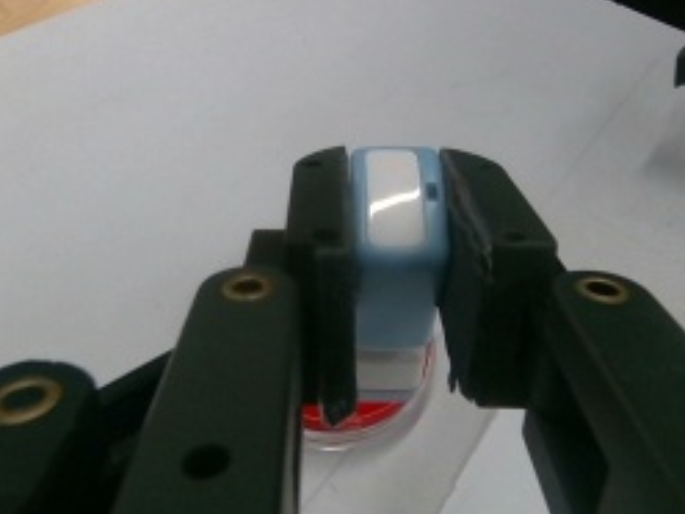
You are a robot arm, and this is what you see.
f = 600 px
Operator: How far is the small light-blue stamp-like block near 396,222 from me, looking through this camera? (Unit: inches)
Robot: 4.0 inches
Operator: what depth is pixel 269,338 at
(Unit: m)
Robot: 0.069 meters
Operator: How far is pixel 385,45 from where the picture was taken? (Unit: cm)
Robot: 38.1 centimeters
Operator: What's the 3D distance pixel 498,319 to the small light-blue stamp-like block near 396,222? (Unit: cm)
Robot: 2.5 centimeters
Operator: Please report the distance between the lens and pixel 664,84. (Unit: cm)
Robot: 39.4 centimeters
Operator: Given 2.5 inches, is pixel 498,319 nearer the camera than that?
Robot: nope
